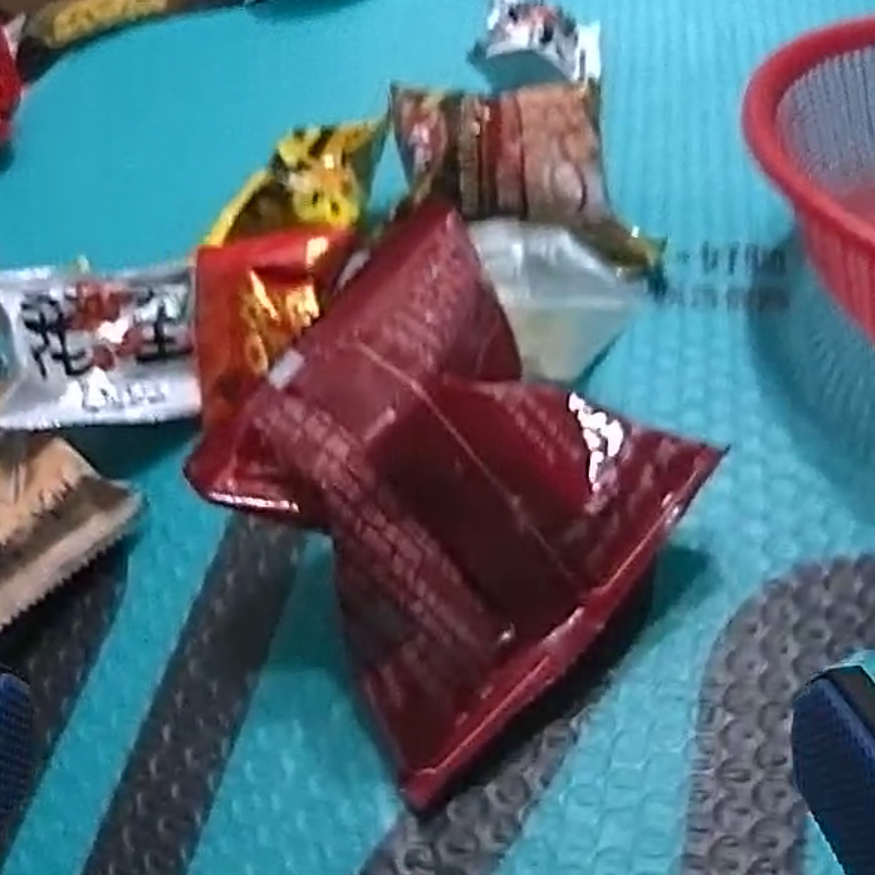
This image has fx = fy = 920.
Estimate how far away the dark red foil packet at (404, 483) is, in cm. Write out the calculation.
Physical span ≈ 9.0 cm
Edges: (275, 369), (594, 653)
Apparent span = √((594 − 275)² + (653 − 369)²) = 427 px
Distance from the camera = focal length × physical span / apparent span = 920 × 9.0 / 427 = 19.4 cm
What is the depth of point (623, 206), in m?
0.313
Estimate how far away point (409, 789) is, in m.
0.176
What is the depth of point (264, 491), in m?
0.186
